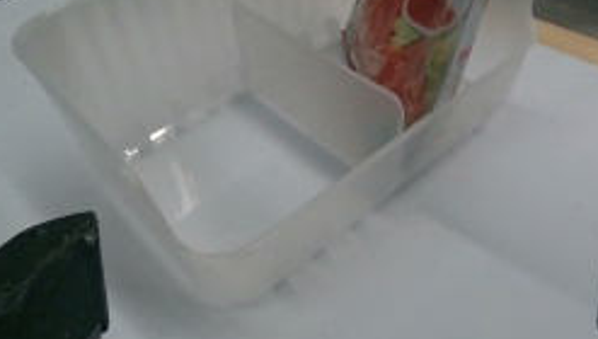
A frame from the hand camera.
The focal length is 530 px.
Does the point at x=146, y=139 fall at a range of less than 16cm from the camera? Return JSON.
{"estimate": false}

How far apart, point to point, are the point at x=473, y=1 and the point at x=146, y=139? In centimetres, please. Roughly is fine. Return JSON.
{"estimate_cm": 19}

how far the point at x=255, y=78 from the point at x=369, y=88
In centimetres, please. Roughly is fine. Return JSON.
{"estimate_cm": 10}

